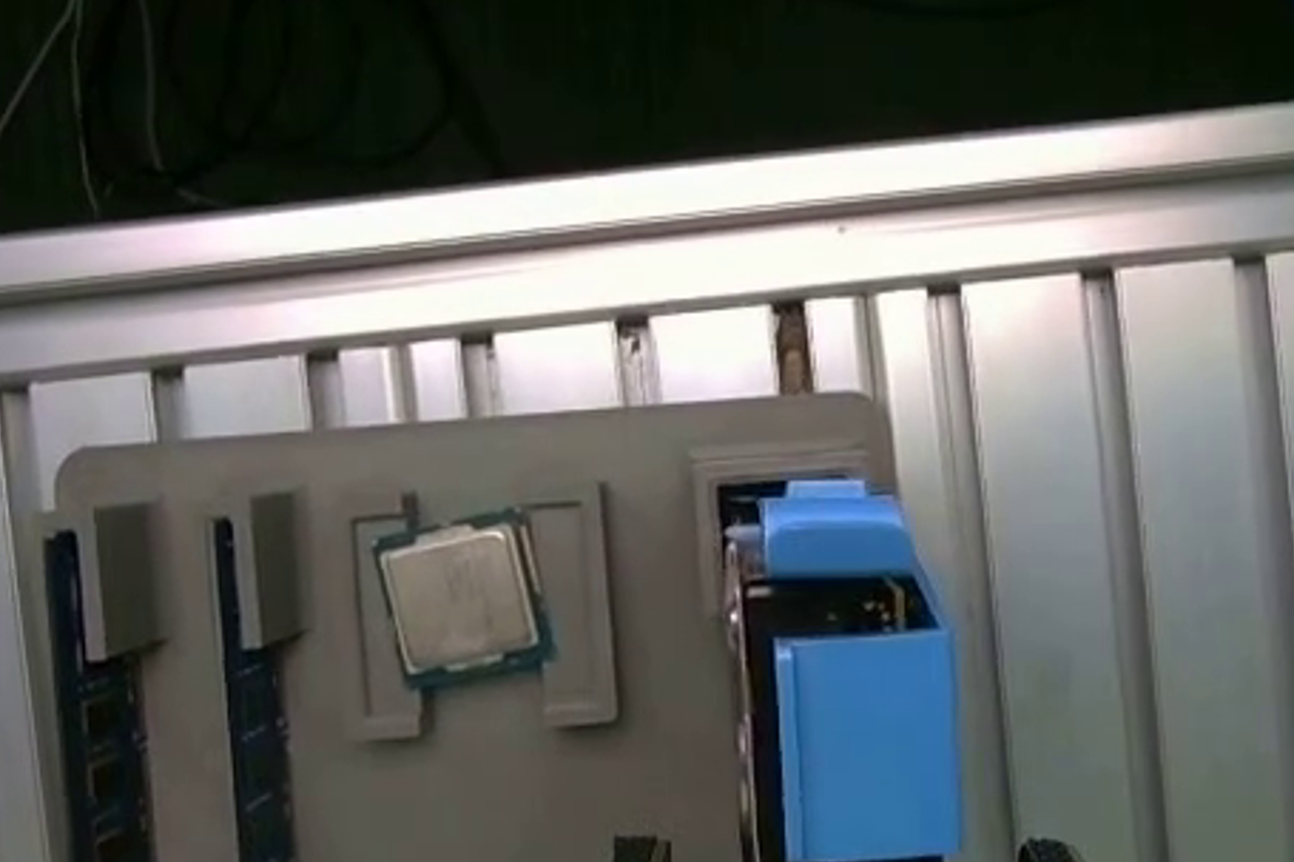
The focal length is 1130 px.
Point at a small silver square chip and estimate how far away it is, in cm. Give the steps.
Location: (459, 581)
Edge pixels: (445, 527), (478, 665)
Size in the image = sqrt((478 - 445)**2 + (665 - 527)**2) = 142 px
Actual size ~ 3.4 cm
Depth = focal length * actual size / size in the image = 1130 * 3.4 / 142 = 27.1 cm
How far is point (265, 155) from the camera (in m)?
1.083
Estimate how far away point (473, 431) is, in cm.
27.8
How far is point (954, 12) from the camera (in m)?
1.083
